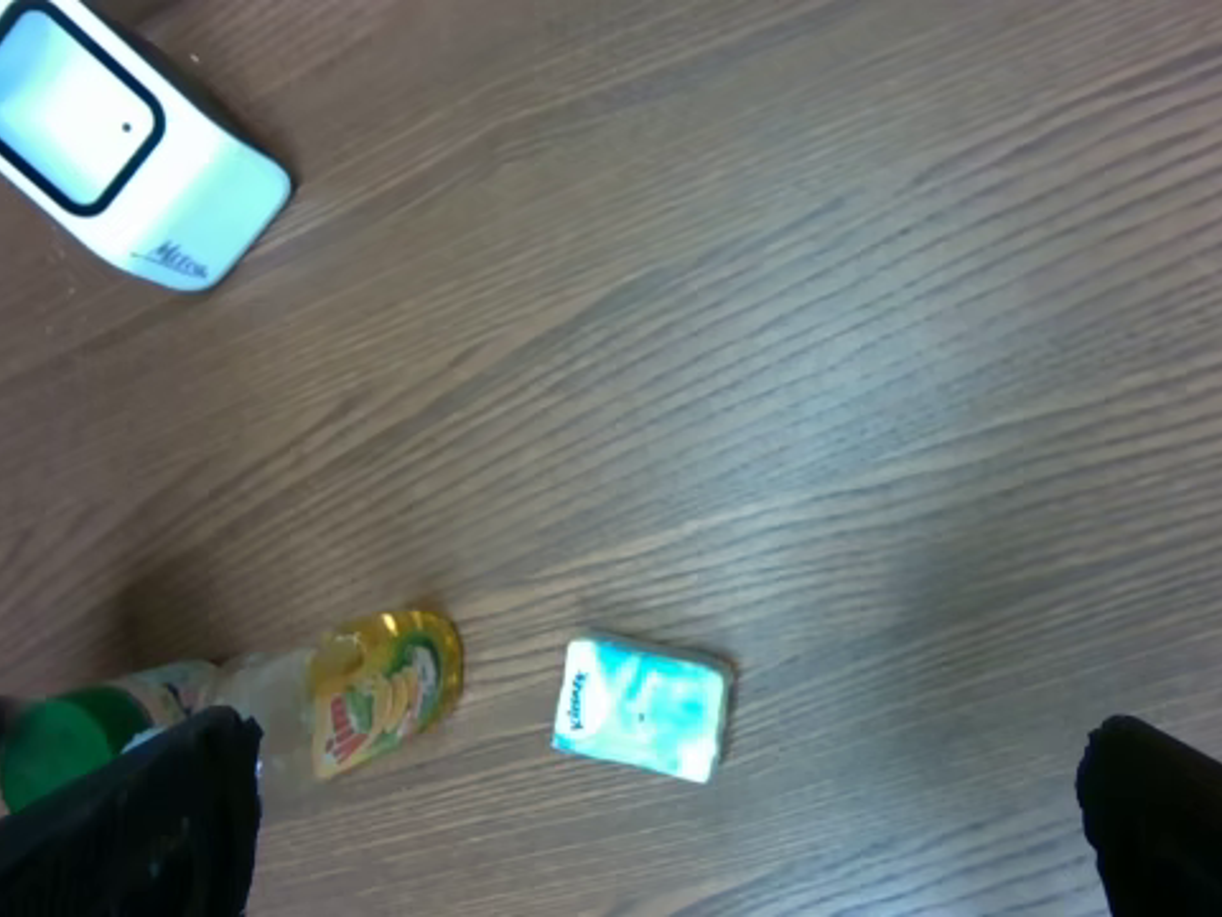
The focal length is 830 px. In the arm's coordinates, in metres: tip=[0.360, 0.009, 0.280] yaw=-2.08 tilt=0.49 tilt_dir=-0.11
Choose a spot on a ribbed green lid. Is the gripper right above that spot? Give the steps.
Ribbed green lid: pixel (72, 729)
Spot straight below the gripper: (821, 542)
Error right in the image ≈ -0.324 m
Error up in the image ≈ -0.086 m
Image right, in the arm's axes = (cos(yaw), sin(yaw)) = (cos(-2.08), sin(-2.08)) = (-0.487, -0.873)
Image up, in the arm's axes = (-sin(yaw), cos(yaw)) = (0.873, -0.487)
Move = error right * image right + error up * image up = -0.324 * (-0.487, -0.873) + (-0.086) * (0.873, -0.487) = (0.083, 0.325) m
Goal = tip + move = (0.360, 0.009) + (0.083, 0.325) = (0.443, 0.334) m
Length of the move = sqrt(0.083^2 + 0.325^2) = 0.335 m
Lined up (within 0.02 m)? 0.335 >= 0.02, so no
